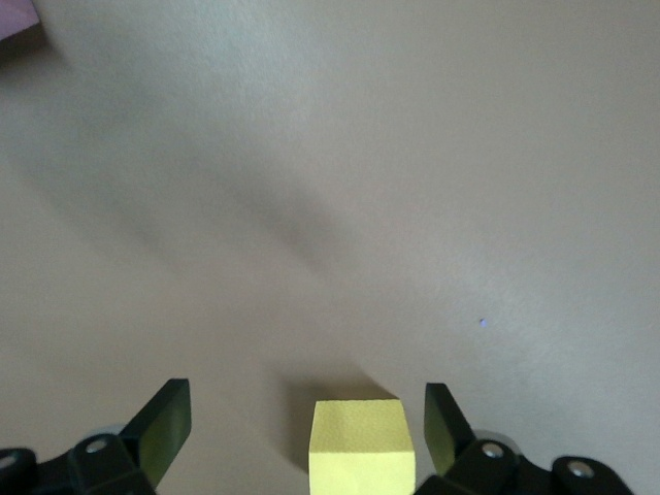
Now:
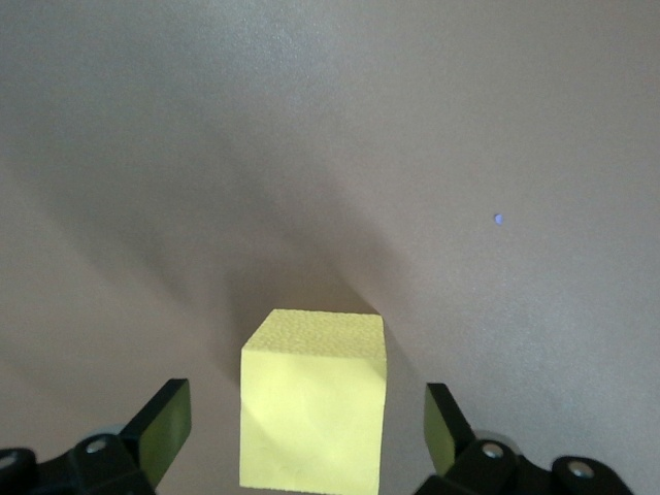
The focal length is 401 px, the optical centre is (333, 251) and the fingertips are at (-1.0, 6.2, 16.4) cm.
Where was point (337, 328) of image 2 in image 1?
[371, 419]
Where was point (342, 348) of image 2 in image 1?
[380, 442]
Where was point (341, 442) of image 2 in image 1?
out of view
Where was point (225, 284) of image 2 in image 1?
[278, 380]
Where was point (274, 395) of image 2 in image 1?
[335, 483]
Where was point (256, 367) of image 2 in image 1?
[320, 465]
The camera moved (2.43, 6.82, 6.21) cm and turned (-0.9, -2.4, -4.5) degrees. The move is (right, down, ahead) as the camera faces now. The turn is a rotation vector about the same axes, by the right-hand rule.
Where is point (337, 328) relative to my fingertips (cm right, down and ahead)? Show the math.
Same point in image 1: (371, 419)
Lens distortion: small
With the camera's turn undone = (371, 419) rotated by (0.9, 2.4, 4.5) degrees = (375, 415)
Disparity in y = 415 - 328 = 87 px
Pixels from centre = 415 - 251 = 164 px
Depth = (focal length * move down - pixels from centre * move ahead) / disparity = (401 * 6.82 - 164 * 6.21) / 87 = (2734.82 - 1018.44) / 87 = 1716.38 / 87 = 19.7 cm
Right of the camera = (x - centre x) * depth / focal length = (337 - 333) * 19.7 / 401 = 0.2 cm
Down from the camera = (y - centre y) * depth / focal length = (328 - 251) * 19.7 / 401 = 3.8 cm
From the fingertips = (right, down, depth) - fingertips = (0.2, 3.8, 19.7) - (-1.0, 6.2, 16.4) = (1.2, -2.4, 3.3) cm
Between the fingers? no
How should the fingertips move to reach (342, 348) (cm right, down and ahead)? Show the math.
Same point in image 1: (380, 442)
Lens distortion: small
With the camera's turn undone = (380, 442) rotated by (0.9, 2.4, 4.5) degrees = (382, 439)
Disparity in y = 439 - 348 = 91 px
Pixels from centre = 439 - 251 = 188 px
Depth = (focal length * move down - pixels from centre * move ahead) / disparity = (401 * 6.82 - 188 * 6.21) / 91 = (2734.82 - 1167.48) / 91 = 1567.34 / 91 = 17.2 cm
Right of the camera = (x - centre x) * depth / focal length = (342 - 333) * 17.2 / 401 = 0.4 cm
Down from the camera = (y - centre y) * depth / focal length = (348 - 251) * 17.2 / 401 = 4.2 cm
From the fingertips = (right, down, depth) - fingertips = (0.4, 4.2, 17.2) - (-1.0, 6.2, 16.4) = (1.4, -2.0, 0.8) cm
Between the fingers? no
